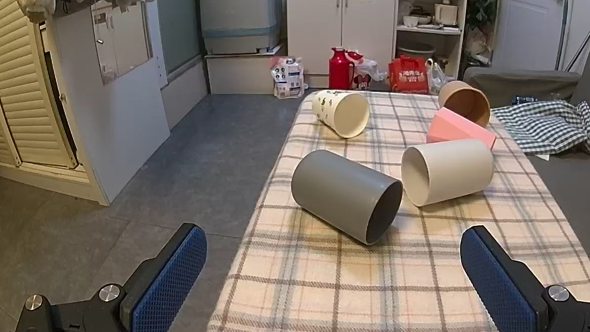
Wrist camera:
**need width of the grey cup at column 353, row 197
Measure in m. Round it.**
0.07 meters

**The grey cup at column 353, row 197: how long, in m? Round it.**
0.12 meters

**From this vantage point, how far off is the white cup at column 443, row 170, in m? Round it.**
0.34 meters

